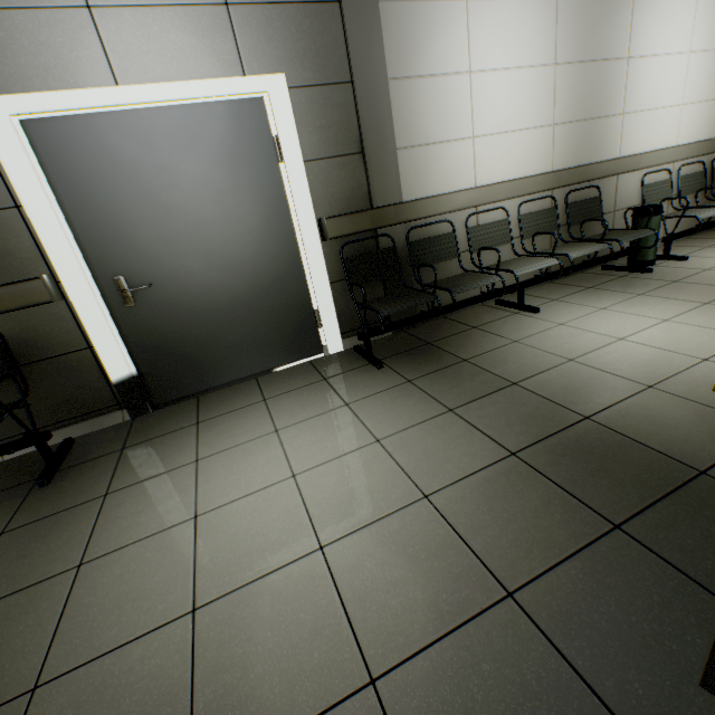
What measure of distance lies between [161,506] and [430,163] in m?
3.34

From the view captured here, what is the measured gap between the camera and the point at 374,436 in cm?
209

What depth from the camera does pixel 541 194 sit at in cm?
380

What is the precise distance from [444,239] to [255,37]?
2.11m

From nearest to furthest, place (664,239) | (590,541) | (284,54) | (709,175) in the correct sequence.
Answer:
(590,541) → (284,54) → (664,239) → (709,175)

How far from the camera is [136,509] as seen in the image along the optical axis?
6.16ft

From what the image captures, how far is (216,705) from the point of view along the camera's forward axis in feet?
3.41

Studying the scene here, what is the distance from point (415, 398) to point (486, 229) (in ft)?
7.07

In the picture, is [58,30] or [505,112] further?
[505,112]

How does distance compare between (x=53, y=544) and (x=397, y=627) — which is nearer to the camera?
(x=397, y=627)

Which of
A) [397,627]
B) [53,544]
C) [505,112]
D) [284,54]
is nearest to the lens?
[397,627]

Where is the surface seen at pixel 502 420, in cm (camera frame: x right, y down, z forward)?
(81, 35, 200)

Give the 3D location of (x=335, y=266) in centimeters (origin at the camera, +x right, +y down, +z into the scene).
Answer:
(-19, -81, 319)

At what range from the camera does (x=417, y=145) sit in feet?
10.3

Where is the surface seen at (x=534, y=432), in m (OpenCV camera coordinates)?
(0.92, 0.39, 1.86)

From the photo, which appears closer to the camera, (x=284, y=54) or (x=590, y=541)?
(x=590, y=541)

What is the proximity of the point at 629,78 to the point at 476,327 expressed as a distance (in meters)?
3.25

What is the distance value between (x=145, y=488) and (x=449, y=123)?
12.0ft

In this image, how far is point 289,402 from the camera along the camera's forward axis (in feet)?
8.71

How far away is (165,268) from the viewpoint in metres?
2.68

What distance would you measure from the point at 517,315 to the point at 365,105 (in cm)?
225

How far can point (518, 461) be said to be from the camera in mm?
1694

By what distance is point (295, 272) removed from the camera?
3.05 m
